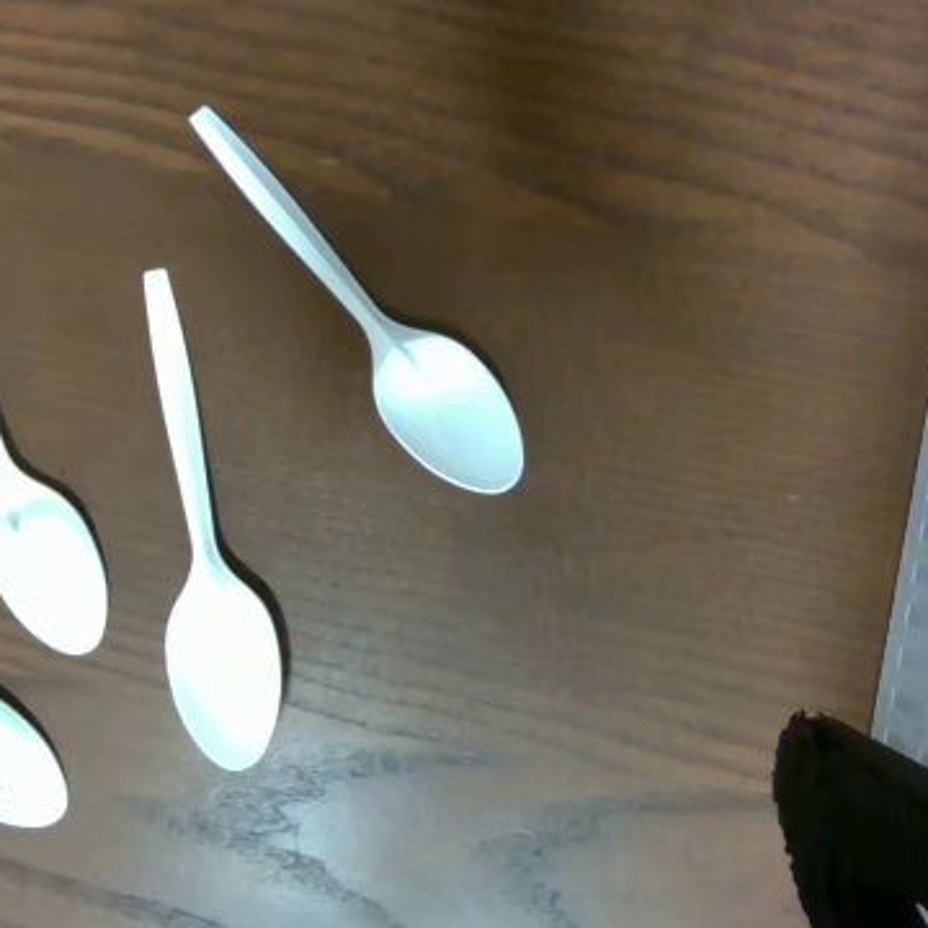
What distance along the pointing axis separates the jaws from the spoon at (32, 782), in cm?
around 13.5 cm

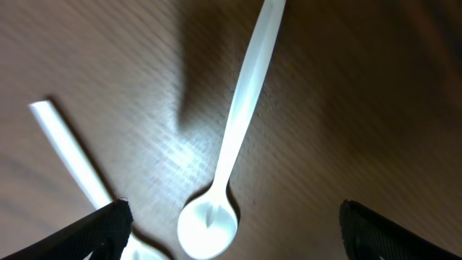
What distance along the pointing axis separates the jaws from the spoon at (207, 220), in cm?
around 3.8 cm

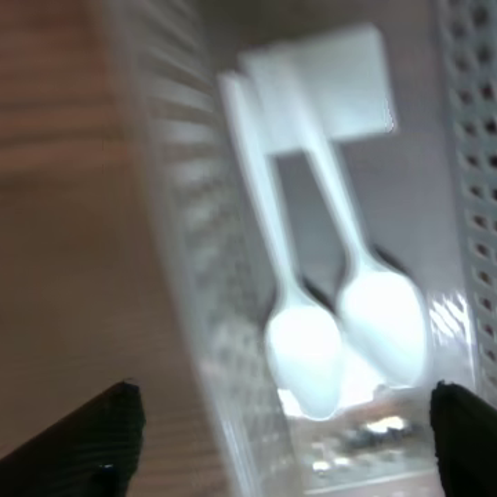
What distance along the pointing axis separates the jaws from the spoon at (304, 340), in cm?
around 11.6 cm

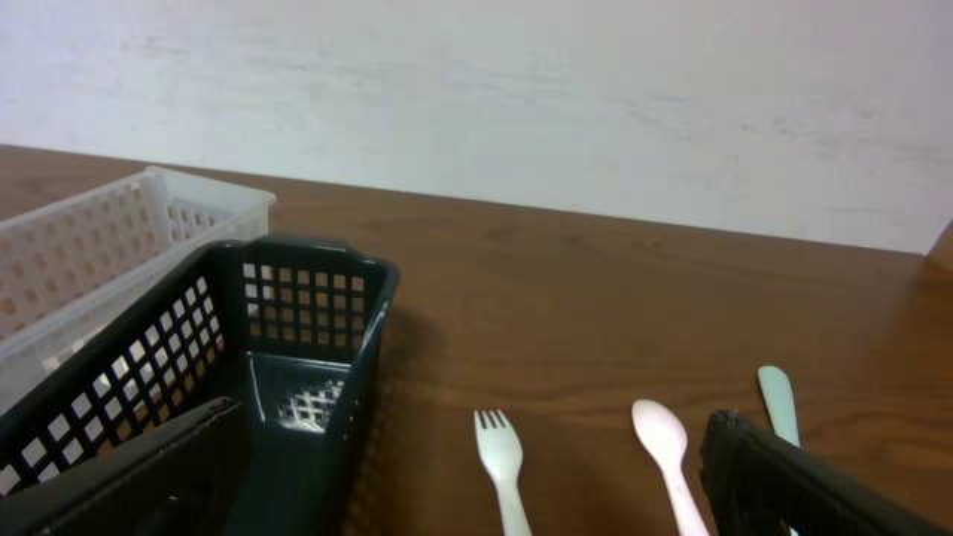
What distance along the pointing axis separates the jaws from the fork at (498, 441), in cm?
around 14.8 cm

